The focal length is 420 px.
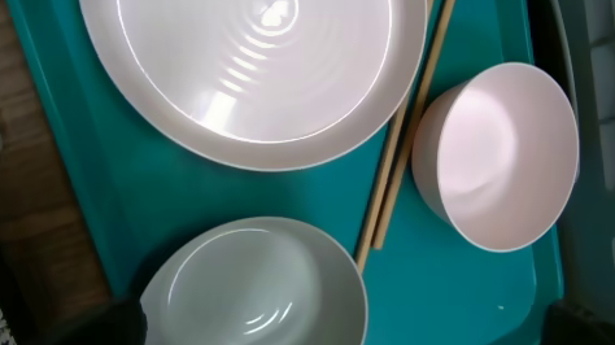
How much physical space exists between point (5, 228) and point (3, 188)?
0.066 ft

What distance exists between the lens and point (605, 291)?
0.31 metres

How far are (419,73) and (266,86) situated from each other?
4.22 inches

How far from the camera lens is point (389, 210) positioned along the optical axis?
0.28m

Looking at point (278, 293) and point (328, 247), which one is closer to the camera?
point (328, 247)

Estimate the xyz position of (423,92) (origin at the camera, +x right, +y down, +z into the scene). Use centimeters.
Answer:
(7.9, -5.4, 28.0)

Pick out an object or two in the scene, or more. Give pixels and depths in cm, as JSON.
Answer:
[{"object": "plate", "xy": [253, 36], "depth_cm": 24.3}]

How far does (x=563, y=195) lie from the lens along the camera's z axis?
277mm

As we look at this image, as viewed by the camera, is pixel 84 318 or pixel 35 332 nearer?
pixel 84 318

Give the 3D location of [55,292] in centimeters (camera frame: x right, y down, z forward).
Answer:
(-13.1, 6.3, 23.3)

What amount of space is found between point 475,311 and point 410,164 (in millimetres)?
135

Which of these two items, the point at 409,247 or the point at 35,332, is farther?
the point at 409,247

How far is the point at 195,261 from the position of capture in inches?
9.77

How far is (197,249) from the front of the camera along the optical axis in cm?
24.7

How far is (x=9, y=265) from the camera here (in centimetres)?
22.5

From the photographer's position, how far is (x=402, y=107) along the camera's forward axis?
0.28 metres

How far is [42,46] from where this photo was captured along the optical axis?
21.0 cm

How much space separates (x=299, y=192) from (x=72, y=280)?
13.1 cm
